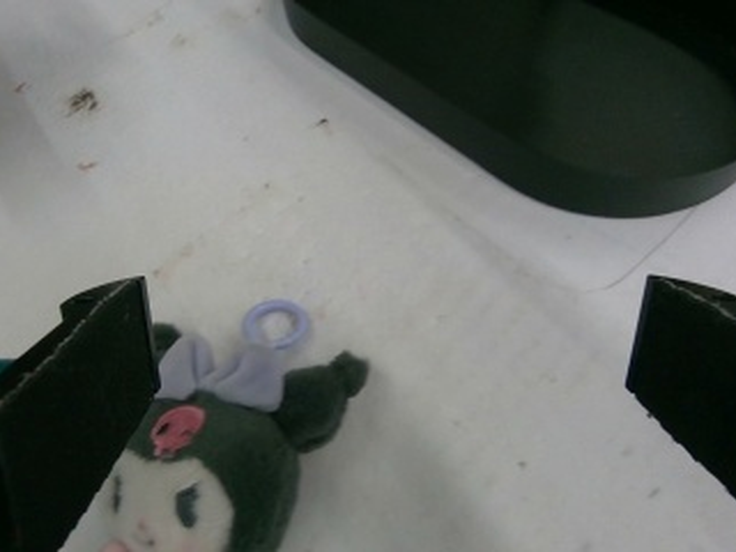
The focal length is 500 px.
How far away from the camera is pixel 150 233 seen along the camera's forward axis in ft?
0.813

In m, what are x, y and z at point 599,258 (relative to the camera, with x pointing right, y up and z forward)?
(0.100, 0.007, 0.222)

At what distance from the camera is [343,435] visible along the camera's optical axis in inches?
7.73

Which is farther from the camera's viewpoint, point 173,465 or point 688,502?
point 688,502

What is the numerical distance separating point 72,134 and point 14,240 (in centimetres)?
7.4

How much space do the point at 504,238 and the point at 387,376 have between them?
0.083 meters

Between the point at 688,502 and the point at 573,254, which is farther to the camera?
the point at 573,254

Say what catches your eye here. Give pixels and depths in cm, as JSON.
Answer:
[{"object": "plush", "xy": [221, 461], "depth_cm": 14.6}]

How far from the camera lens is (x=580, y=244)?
0.742 ft

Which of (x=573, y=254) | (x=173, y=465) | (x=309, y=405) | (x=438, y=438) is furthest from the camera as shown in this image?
(x=573, y=254)

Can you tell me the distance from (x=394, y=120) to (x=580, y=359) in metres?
0.150

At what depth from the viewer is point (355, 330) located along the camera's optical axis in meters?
0.216

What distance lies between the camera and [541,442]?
190mm

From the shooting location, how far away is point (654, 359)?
0.088m

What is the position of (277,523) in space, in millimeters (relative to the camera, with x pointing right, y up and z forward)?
(-28, -76, 152)

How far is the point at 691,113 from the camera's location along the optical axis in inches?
9.98

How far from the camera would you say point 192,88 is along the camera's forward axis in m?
0.295

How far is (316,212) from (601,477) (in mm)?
162
